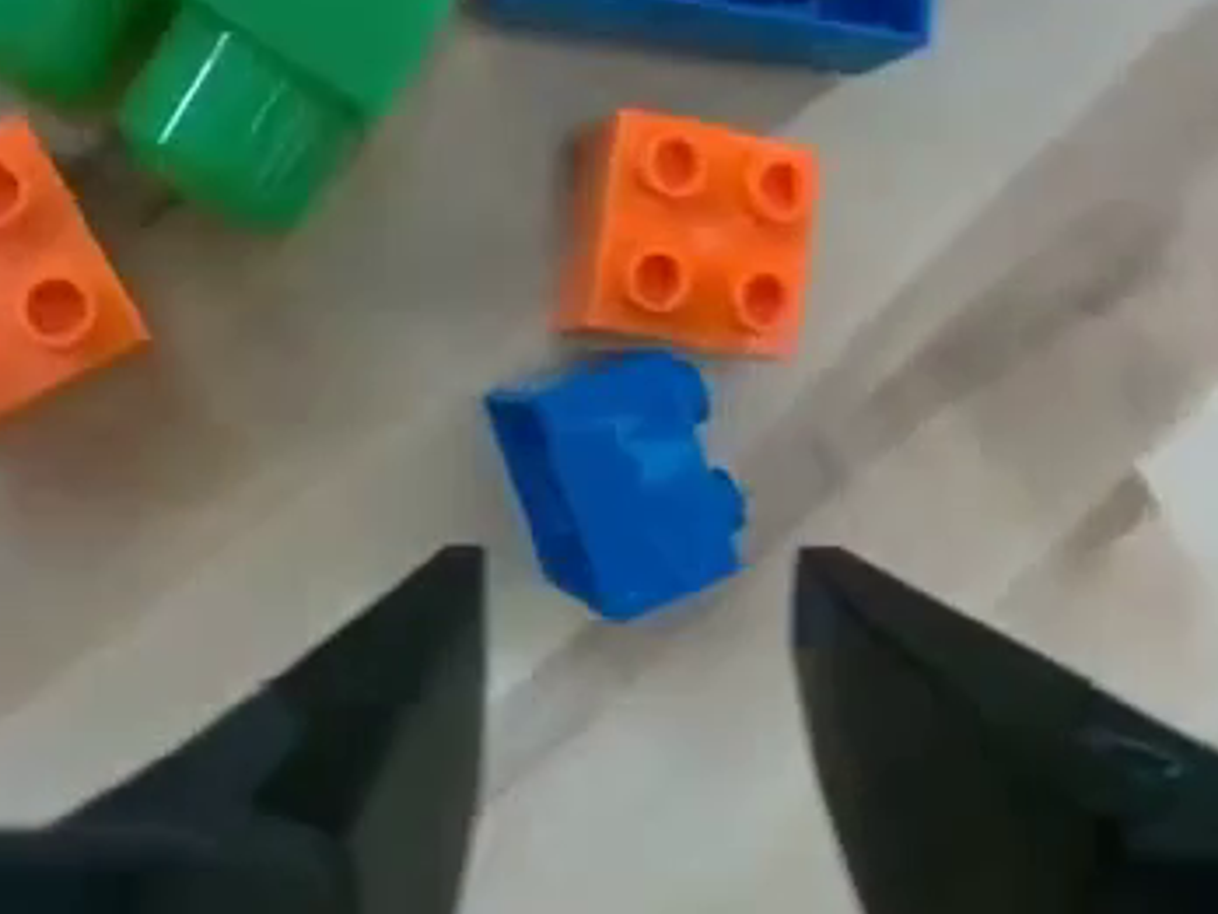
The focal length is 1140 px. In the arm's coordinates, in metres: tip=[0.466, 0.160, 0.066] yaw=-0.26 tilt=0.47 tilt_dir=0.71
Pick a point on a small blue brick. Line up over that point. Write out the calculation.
Small blue brick: pixel (617, 481)
Spot straight below the gripper: (489, 530)
Offset right in the image ≈ 0.010 m
Offset up in the image ≈ 0.009 m
Image right, in the arm's axes = (cos(yaw), sin(yaw)) = (cos(-0.26), sin(-0.26)) = (0.966, -0.257)
Image up, in the arm's axes = (-sin(yaw), cos(yaw)) = (0.257, 0.966)
Move = offset right * image right + offset up * image up = 0.010 * (0.966, -0.257) + 0.009 * (0.257, 0.966) = (0.012, 0.006) m
Goal = tip + move = (0.466, 0.160) + (0.012, 0.006) = (0.478, 0.166) m
Length of the move = sqrt(0.012^2 + 0.006^2) = 0.013 m
Already lined up (within 0.02 m)? 0.013 < 0.02, so yes
